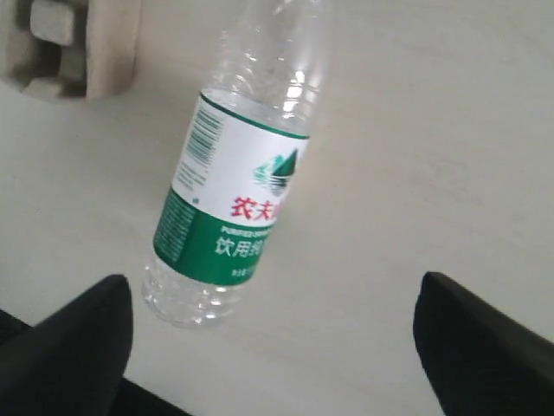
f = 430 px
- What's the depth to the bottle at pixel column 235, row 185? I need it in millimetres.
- Maybe 210 millimetres.
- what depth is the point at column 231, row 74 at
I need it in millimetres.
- 260 millimetres.
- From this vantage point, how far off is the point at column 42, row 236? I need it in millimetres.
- The camera is 324 millimetres from the point at column 42, row 236.
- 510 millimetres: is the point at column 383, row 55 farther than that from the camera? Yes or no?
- No
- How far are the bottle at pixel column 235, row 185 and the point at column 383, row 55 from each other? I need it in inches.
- 4.4 inches
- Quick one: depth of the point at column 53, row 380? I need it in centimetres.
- It's about 8.0 centimetres away.
